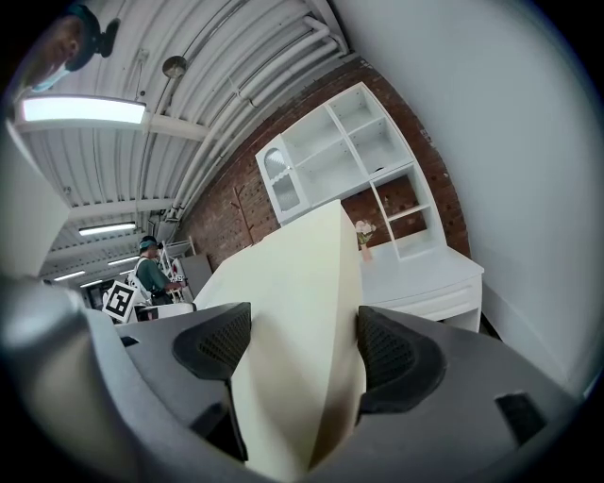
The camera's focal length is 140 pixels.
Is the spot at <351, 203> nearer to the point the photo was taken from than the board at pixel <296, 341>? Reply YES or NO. NO
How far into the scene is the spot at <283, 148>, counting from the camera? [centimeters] 98.0 centimeters
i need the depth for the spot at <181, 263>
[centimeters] 202.9 centimeters
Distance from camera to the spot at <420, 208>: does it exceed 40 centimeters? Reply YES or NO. YES
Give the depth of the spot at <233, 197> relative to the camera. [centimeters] 184.6 centimeters
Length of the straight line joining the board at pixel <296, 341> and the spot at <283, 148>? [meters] 1.181 meters
